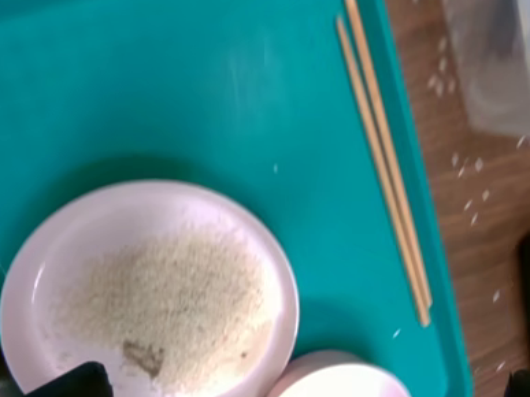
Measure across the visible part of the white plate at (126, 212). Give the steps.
Actual size ≈ 18.6 cm
Edge pixels: (32, 235), (271, 386)
Size in pixels = √((271 - 32)² + (386 - 235)²) = 283 px
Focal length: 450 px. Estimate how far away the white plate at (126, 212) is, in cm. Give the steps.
Distance = focal length · actual size / size in pixels = 450 · 18.6 / 283 = 29.6 cm
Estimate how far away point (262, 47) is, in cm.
28.9
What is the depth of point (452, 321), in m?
0.361
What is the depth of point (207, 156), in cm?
29.6
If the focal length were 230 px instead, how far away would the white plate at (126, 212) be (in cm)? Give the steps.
Distance = focal length · actual size / size in pixels = 230 · 18.6 / 283 = 15.1 cm
